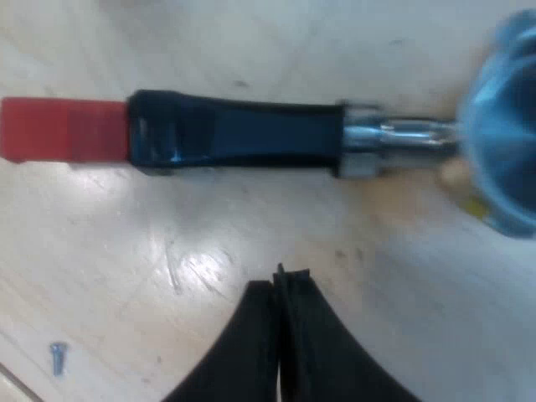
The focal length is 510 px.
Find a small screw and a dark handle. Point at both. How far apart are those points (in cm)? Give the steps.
Small screw: at (57, 356), depth ≈ 20.2 cm
Dark handle: at (239, 134), depth ≈ 16.1 cm
Gap across the image ≈ 11.0 cm
Depth gap = 20.2 - 16.1 = 4.1 cm
Distance = √(gap across the image² + depth gap²) = √(11.0² + 4.1²) = 11.7 cm
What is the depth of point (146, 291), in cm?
19.6
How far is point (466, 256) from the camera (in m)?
0.178
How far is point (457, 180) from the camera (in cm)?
15.3
